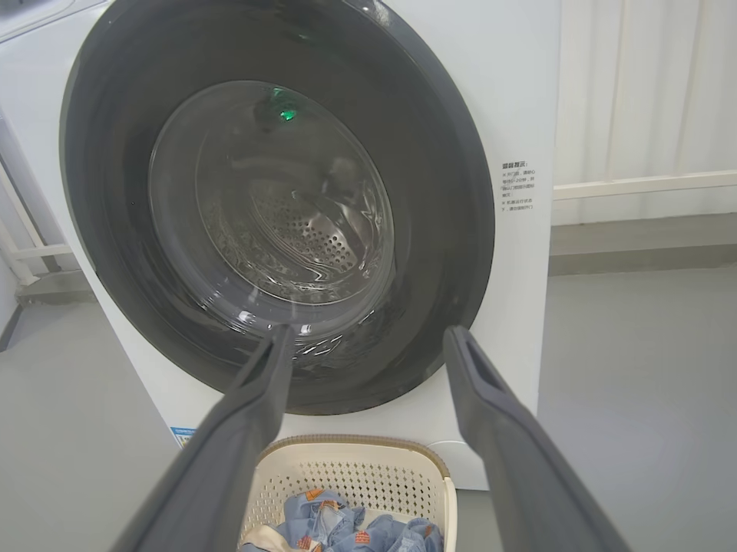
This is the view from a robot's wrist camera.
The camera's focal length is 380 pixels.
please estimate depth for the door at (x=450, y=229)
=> 0.334 m.
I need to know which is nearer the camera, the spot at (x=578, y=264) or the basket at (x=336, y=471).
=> The basket at (x=336, y=471).
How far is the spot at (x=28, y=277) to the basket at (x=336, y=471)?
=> 1.736 m.
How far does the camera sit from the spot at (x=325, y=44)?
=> 0.289 m.
